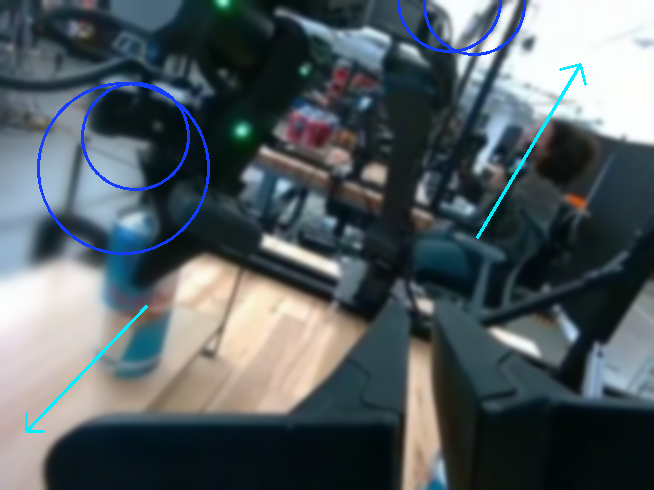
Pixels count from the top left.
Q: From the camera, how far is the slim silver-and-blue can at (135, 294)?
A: Approximately 35.6 cm.
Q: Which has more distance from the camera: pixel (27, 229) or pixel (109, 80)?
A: Pixel (27, 229).
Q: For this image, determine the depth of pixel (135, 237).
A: Approximately 33.7 cm.
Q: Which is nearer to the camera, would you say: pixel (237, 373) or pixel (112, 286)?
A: Pixel (112, 286).
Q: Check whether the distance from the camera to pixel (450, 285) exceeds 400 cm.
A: No.
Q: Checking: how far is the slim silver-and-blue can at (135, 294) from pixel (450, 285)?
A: Approximately 183.9 cm.
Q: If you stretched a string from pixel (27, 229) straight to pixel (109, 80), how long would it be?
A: Approximately 262.8 cm.
